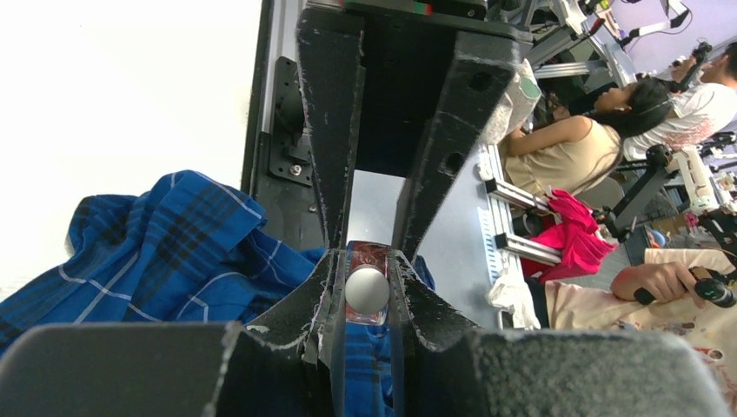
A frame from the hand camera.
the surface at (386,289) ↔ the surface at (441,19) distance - 0.092 m
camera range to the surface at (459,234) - 0.700 m
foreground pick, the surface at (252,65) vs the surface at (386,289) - the surface at (386,289)
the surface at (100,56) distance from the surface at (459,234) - 0.579 m
